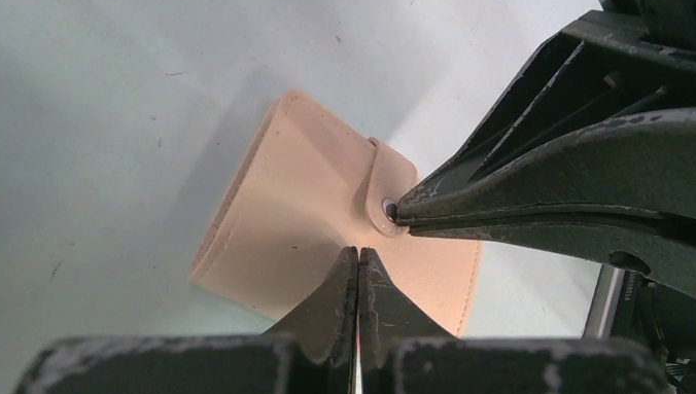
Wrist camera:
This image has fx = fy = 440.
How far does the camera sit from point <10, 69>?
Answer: 13.0 centimeters.
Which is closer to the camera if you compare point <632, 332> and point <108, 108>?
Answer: Point <108, 108>.
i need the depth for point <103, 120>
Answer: 14.1 centimeters.
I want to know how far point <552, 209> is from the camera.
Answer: 10.2 centimeters.
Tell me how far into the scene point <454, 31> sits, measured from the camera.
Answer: 25.2 centimeters.
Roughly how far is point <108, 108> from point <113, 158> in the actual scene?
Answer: 1.7 centimeters.
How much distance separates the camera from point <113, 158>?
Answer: 14.0 centimeters.
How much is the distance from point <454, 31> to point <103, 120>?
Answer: 19.1 centimeters.
